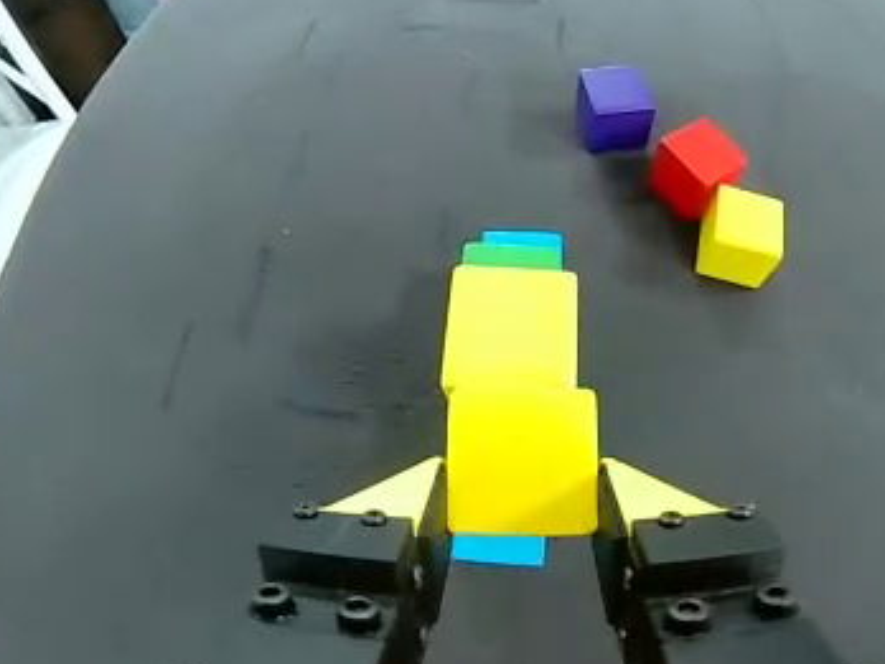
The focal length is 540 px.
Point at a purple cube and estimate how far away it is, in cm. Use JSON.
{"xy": [611, 97], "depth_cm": 23.9}
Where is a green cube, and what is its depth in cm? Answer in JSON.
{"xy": [509, 253], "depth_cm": 16.7}
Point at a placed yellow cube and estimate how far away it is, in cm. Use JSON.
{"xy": [509, 321], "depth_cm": 12.3}
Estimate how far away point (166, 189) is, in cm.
25.1
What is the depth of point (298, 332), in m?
0.215
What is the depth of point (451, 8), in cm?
31.8
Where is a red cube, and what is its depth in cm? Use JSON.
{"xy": [695, 161], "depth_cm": 22.1}
